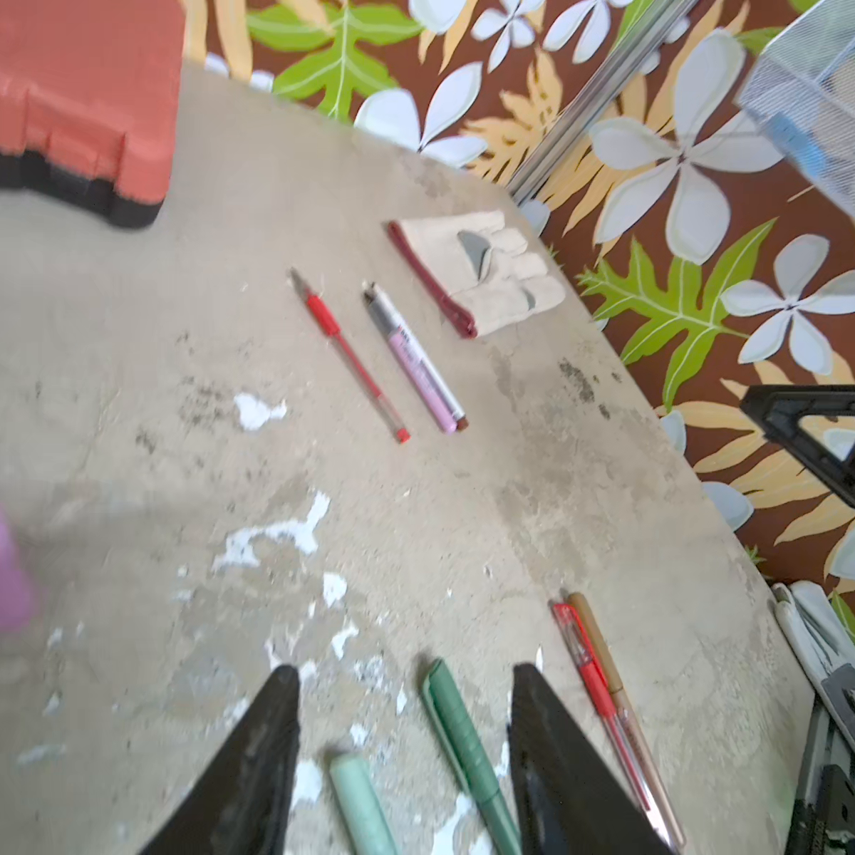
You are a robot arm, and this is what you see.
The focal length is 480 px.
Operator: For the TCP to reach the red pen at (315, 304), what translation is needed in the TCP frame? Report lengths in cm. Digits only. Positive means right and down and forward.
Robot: [-5.7, -0.9, 26.4]
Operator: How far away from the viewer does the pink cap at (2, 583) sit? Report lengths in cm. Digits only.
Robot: 15.4
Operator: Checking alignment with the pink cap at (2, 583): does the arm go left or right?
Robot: left
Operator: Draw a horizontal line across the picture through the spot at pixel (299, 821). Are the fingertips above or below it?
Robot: above
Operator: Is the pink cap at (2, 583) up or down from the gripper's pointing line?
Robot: down
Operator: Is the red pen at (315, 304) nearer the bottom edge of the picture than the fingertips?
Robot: no
